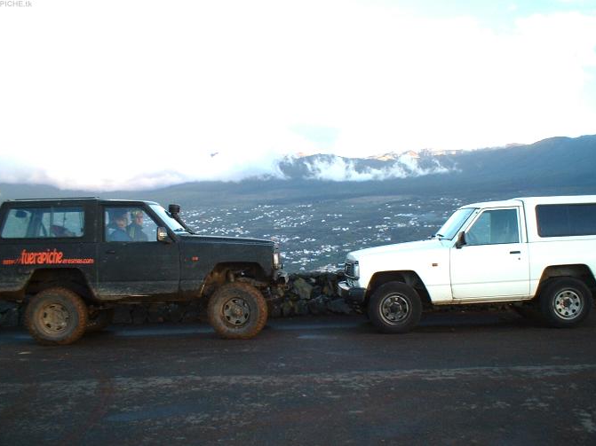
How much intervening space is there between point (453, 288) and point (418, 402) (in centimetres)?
347

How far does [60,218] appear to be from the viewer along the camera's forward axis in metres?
8.15

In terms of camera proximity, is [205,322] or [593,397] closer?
[593,397]

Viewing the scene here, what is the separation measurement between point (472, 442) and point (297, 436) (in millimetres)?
1337

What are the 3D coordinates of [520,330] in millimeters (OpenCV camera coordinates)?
(3380, 1637, 8082)

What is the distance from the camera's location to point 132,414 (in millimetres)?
4819

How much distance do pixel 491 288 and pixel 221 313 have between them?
4.09 m

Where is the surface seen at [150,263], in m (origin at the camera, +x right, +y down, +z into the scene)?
(-2.17, 0.60, 7.96)

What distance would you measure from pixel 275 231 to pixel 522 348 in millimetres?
35822

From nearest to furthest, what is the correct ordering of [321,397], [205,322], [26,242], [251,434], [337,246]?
[251,434]
[321,397]
[26,242]
[205,322]
[337,246]

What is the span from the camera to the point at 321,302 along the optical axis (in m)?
10.2

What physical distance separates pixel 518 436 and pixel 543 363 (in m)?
2.32

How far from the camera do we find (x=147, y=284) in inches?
313

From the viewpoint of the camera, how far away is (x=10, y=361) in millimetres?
7051

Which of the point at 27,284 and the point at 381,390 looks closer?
the point at 381,390

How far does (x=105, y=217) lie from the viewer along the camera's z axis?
815 cm

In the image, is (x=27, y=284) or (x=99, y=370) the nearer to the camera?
(x=99, y=370)

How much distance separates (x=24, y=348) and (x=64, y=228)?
72.0 inches

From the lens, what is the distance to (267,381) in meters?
5.71

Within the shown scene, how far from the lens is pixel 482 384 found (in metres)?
5.37

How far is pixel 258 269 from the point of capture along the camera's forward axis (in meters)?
8.39

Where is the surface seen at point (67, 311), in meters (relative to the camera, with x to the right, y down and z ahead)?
(-3.40, 1.31, 7.97)

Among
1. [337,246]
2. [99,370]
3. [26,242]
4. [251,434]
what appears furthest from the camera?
[337,246]
